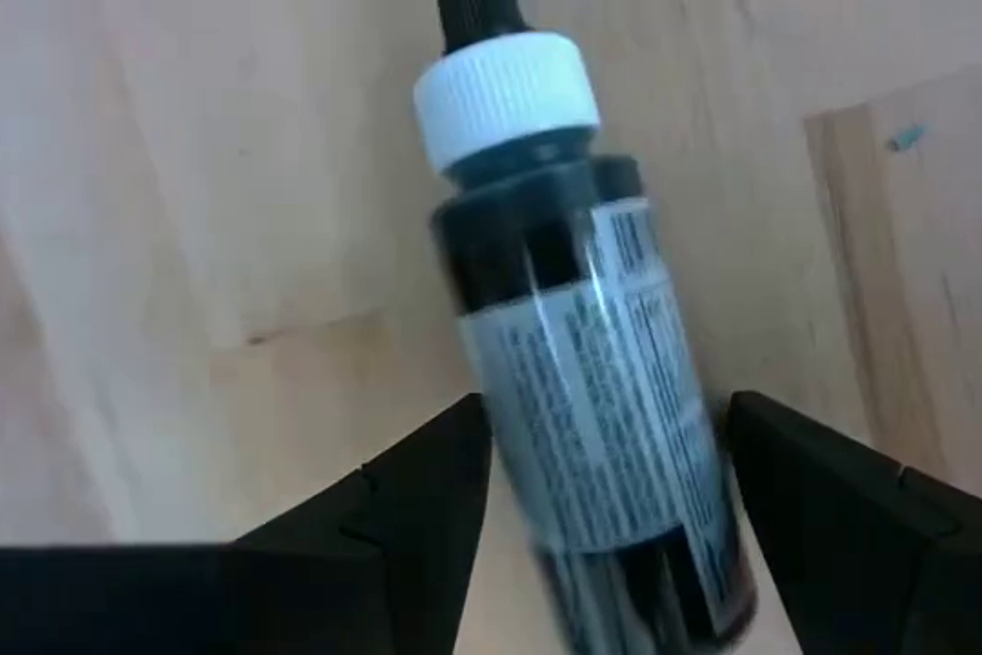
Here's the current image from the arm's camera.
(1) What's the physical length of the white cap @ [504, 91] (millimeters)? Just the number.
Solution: 27
